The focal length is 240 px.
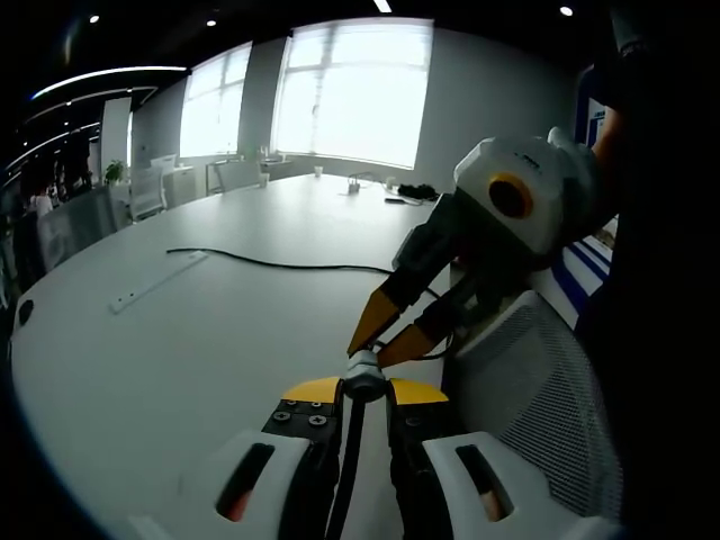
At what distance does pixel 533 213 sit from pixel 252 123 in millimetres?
3620

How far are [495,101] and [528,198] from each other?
2.457m

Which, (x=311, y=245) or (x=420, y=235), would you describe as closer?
(x=420, y=235)

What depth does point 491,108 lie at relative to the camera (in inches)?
63.62

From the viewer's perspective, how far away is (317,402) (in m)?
0.084

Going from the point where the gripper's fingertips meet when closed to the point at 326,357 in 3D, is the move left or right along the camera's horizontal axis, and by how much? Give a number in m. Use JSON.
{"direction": "left", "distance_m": 0.056}

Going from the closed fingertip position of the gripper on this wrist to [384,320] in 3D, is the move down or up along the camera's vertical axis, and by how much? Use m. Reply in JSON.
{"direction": "up", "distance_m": 0.028}

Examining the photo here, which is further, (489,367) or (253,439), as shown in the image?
(489,367)

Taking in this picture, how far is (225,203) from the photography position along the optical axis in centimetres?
94.8

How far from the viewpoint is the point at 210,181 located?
2.772 meters

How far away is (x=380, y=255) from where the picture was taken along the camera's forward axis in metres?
0.642

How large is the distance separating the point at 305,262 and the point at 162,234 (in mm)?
562

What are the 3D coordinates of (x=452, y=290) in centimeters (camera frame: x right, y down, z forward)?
(5.9, 1.2, 15.0)

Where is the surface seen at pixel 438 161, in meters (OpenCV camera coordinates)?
(0.728, -1.086, 2.068)

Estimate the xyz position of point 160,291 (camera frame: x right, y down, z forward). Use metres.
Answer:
(-0.425, 0.041, 0.362)

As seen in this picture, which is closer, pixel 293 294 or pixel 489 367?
pixel 489 367

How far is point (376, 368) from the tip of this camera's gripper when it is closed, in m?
0.009

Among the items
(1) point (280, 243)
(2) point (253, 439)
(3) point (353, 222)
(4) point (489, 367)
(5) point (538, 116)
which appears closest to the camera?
(2) point (253, 439)

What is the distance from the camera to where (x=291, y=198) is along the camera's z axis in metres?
1.108

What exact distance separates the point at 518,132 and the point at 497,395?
240.2cm

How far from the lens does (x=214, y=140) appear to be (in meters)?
2.889

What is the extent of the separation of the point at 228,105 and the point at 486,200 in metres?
4.118

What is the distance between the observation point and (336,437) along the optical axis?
6.9 centimetres

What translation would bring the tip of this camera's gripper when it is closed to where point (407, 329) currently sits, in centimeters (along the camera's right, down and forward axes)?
(2.4, -2.3, 2.9)

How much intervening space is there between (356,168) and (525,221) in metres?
2.572

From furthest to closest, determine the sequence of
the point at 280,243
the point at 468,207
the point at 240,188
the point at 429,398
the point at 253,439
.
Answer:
the point at 240,188, the point at 280,243, the point at 468,207, the point at 429,398, the point at 253,439

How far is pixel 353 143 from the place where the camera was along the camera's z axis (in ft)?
7.744
